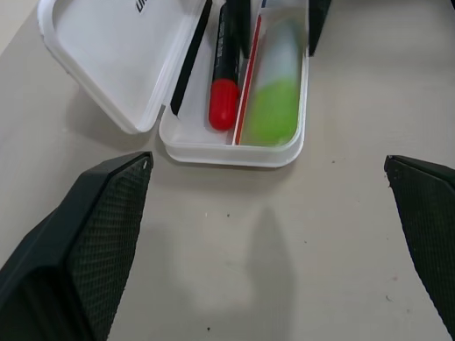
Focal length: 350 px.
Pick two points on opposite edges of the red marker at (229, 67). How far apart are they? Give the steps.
Actual size ≈ 1.7 cm
Edge pixels: (214, 66), (238, 69)
Size in pixels = √((238 − 214)² + (69 − 66)²) = 24 px
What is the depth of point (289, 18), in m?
0.250
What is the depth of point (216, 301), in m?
0.162
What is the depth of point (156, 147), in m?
0.225
